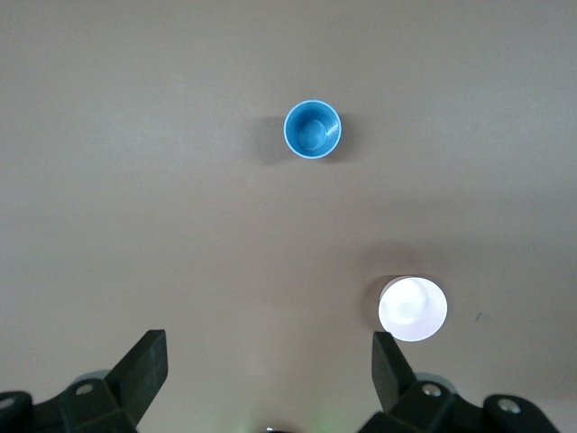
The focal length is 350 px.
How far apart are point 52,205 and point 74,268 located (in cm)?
12.4

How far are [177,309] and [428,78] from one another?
2.012 feet

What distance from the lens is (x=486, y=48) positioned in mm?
573

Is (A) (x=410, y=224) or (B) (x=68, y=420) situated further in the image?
(A) (x=410, y=224)

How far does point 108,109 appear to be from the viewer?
61.1 cm

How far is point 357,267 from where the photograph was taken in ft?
2.100

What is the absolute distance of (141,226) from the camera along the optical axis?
642 millimetres

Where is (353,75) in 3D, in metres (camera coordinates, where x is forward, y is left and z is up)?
(0.588, -0.106, 0.245)

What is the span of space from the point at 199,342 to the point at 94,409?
0.615 m

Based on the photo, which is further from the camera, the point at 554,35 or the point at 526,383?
the point at 526,383

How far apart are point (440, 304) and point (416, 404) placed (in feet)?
1.912

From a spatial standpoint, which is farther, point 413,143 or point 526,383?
point 526,383

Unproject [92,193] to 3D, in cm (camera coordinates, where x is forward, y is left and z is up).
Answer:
(63.5, 36.4, 4.9)

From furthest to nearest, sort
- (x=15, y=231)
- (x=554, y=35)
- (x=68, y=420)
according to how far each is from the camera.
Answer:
(x=15, y=231), (x=554, y=35), (x=68, y=420)

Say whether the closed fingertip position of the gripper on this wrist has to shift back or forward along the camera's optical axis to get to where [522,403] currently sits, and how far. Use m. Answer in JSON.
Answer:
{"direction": "back", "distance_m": 0.070}

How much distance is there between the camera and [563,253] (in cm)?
62.2

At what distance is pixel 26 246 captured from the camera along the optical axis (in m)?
0.655

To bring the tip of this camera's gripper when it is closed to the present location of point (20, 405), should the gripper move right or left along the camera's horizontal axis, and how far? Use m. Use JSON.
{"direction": "left", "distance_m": 0.067}

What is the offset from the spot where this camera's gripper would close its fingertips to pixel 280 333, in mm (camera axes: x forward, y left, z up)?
(500, 10, -153)

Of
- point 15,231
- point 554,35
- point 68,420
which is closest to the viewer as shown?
point 68,420

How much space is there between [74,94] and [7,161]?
178mm

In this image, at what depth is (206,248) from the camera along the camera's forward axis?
64.4cm

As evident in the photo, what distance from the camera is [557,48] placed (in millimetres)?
568

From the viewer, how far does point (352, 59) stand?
584 mm

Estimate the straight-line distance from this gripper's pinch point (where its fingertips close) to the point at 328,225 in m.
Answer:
0.475

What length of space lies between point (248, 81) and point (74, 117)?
0.317 metres

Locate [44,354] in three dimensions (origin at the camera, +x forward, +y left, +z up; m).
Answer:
(0.689, 0.491, -0.268)
